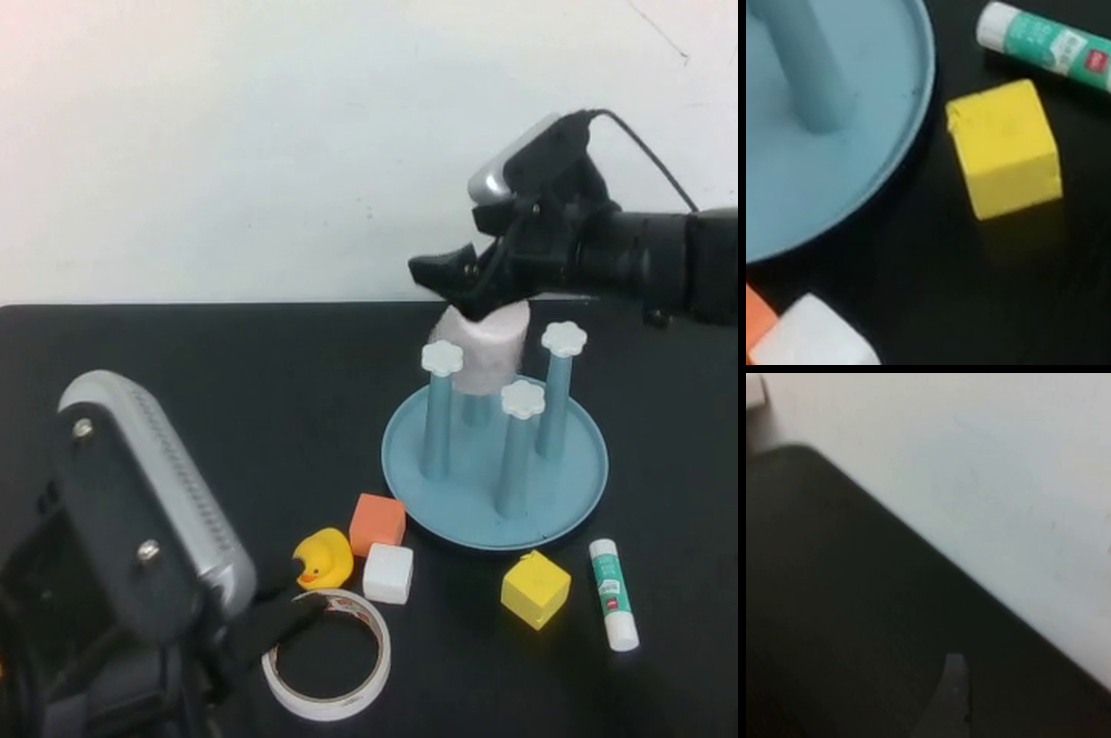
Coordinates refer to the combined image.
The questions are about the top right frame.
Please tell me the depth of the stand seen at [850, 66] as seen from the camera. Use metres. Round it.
Depth: 0.53m.
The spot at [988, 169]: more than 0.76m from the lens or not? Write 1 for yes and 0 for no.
0
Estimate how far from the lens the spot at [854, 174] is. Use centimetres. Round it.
Looks like 50cm.
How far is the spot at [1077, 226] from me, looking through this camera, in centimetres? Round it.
47cm from the camera.
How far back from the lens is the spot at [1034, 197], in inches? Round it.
Approximately 19in.
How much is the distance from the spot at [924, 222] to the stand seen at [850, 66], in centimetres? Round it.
It comes to 9cm.
